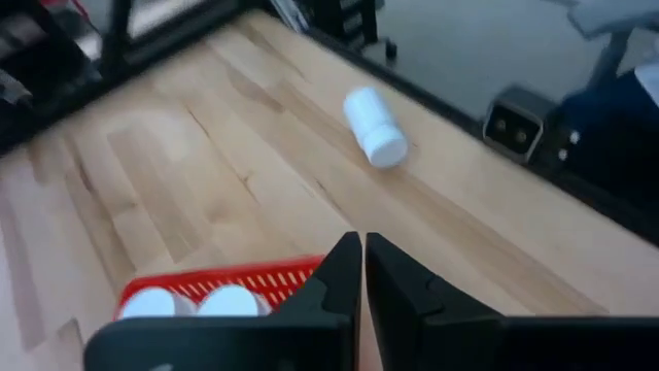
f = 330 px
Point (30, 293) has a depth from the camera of 11.6 inches.
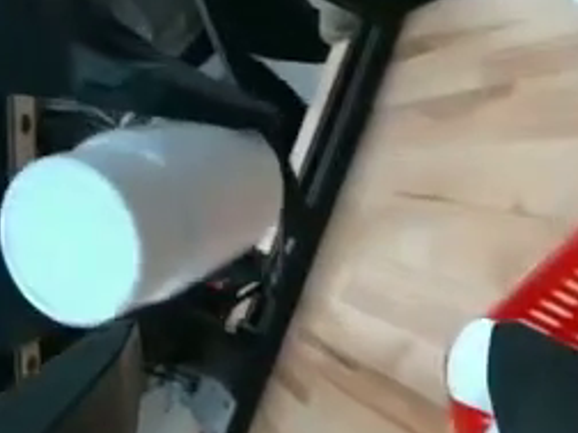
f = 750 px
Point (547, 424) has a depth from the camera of 3.6 inches.
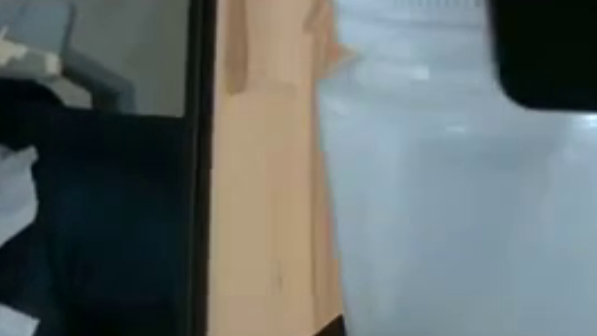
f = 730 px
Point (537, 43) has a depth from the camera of 1.7 inches.
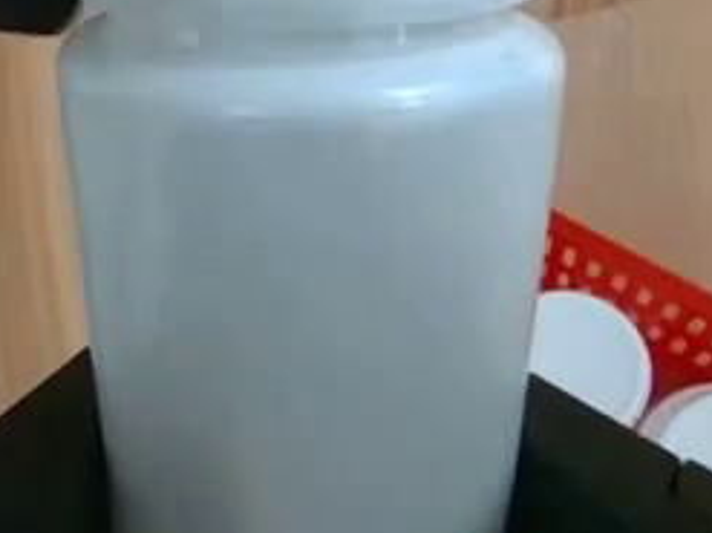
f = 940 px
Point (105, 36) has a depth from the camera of 2.5 inches.
